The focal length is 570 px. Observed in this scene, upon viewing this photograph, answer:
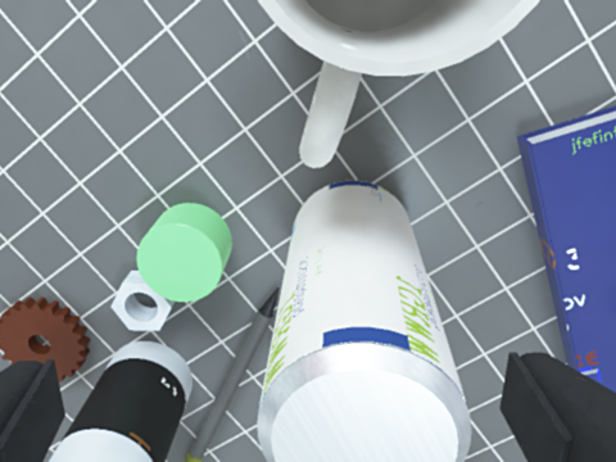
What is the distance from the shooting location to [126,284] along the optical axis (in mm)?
265

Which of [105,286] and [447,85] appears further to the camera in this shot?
[105,286]

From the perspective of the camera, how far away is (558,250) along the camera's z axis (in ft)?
0.806

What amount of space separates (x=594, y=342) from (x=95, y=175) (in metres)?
0.237

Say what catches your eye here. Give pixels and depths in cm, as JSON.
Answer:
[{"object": "can", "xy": [359, 342], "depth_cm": 13.5}, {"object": "bottle", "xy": [131, 408], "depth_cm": 24.8}, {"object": "pen", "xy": [232, 379], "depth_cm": 28.9}, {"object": "nut", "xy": [136, 309], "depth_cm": 27.9}, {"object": "gear", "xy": [46, 325], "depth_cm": 28.3}, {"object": "cylinder", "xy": [185, 252], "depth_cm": 24.3}]

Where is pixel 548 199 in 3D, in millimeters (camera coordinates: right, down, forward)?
(97, -13, 237)

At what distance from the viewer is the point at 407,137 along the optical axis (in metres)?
0.246

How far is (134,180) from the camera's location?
0.259 metres

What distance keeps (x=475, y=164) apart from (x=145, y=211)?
0.490ft

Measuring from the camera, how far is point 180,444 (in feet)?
1.045

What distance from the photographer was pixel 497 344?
28.3 cm

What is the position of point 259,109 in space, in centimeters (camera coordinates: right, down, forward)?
(-2.1, -5.2, 24.5)

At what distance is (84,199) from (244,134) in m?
0.083

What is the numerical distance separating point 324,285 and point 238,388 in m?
0.157

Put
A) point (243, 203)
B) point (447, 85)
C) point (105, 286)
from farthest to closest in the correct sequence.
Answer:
point (105, 286) → point (243, 203) → point (447, 85)

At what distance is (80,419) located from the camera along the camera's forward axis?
24.3cm

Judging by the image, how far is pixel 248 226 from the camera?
266mm
